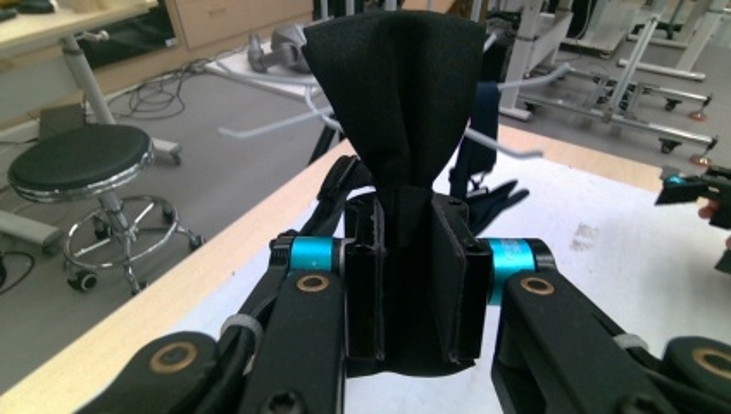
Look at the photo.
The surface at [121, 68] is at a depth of 2.2 m.
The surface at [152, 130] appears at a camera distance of 1.9 m.
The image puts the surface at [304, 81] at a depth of 2.2 m.
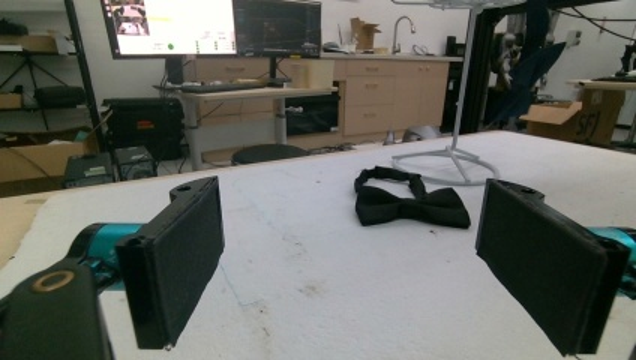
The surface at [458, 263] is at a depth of 0.2 m.
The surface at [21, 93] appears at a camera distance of 2.3 m.
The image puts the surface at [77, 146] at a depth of 2.0 m.
